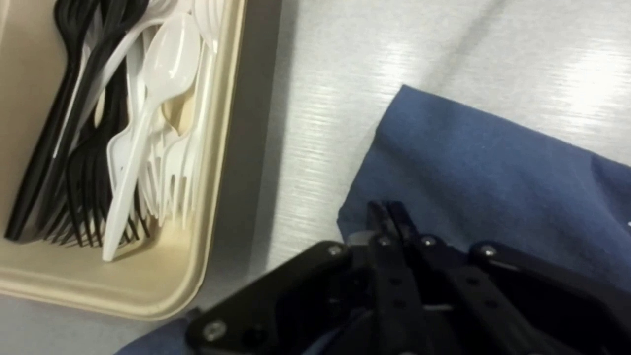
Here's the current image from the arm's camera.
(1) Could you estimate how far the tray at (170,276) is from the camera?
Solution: 167 millimetres.
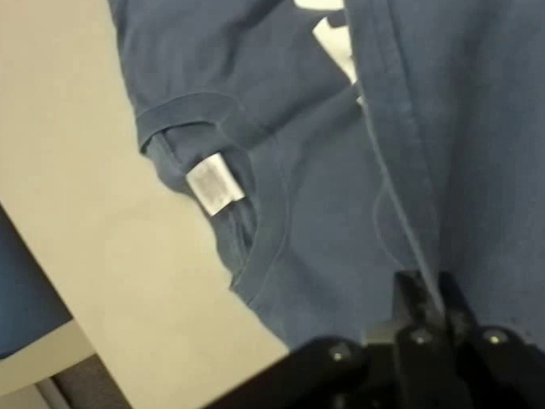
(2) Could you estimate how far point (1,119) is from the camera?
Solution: 527 millimetres.
